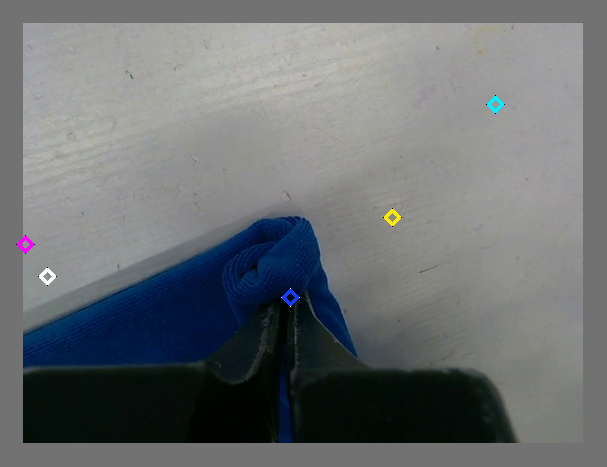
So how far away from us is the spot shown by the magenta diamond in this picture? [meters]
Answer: 0.137
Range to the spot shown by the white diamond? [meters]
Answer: 0.142
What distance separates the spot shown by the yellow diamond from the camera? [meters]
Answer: 0.163
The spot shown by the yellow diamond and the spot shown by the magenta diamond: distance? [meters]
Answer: 0.158
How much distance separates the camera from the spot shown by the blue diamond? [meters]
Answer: 0.129
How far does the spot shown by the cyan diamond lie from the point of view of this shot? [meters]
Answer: 0.156
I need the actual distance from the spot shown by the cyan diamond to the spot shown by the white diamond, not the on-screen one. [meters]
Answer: 0.212
